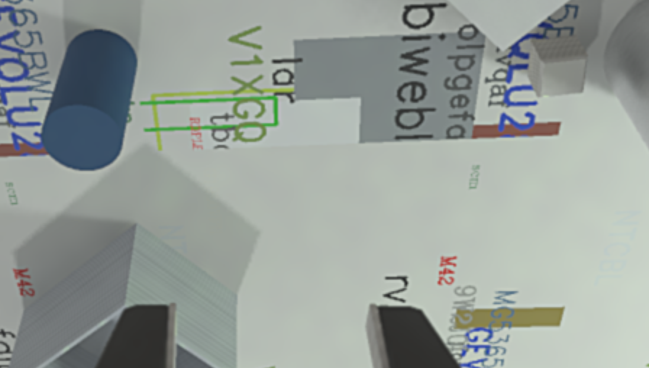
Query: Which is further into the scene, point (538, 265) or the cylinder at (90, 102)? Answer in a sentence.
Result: In this photo, of point (538, 265) and the cylinder at (90, 102), the more distant one is point (538, 265).
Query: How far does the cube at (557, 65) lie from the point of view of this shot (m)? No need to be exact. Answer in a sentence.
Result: The cube at (557, 65) is at a depth of 0.38 m.
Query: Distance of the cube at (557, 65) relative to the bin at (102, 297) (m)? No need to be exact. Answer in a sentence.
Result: The segment joining the bin at (102, 297) and the cube at (557, 65) has a length of 0.24 m.
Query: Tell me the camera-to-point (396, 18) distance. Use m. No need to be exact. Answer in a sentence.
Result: The camera sees point (396, 18) at a depth of 0.39 m.
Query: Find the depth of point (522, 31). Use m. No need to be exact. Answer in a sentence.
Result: Measured from the camera, point (522, 31) is 0.33 m away.
